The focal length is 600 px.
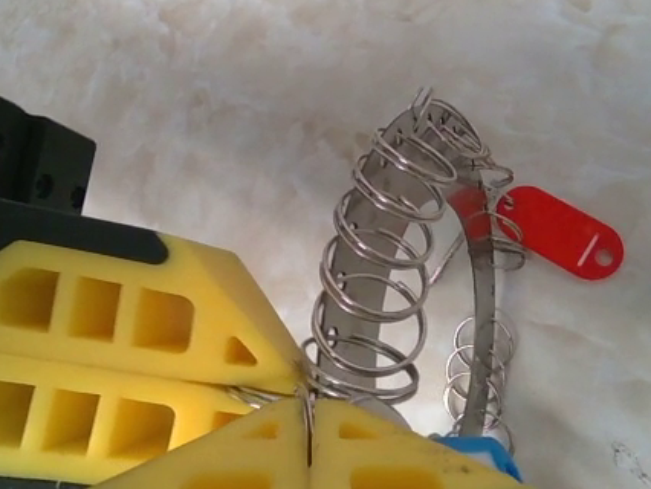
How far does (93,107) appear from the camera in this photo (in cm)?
44.1

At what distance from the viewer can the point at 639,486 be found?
20.7 centimetres

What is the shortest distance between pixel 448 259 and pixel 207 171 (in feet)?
0.537

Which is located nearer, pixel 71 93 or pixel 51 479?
pixel 51 479

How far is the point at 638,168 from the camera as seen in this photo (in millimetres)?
231

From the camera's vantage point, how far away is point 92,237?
0.345ft

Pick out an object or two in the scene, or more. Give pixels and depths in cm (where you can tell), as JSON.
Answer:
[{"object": "blue key", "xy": [480, 450]}, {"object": "keyring", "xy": [376, 275]}, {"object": "red key", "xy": [561, 233], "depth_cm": 23.3}]

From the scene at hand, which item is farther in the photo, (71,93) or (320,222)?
(71,93)

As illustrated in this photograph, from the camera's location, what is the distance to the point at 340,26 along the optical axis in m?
0.331

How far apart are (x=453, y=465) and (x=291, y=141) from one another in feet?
0.891

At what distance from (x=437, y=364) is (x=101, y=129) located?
0.993 ft

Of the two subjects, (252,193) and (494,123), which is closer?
(494,123)

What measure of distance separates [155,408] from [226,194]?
240 mm

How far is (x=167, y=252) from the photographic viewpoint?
10.7 centimetres

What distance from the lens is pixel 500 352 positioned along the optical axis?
9.51 inches

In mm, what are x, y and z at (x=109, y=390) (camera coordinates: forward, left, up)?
(104, 37, -25)

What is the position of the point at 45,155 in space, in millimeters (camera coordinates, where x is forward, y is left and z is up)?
(147, 70, 22)

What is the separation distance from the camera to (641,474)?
0.207m
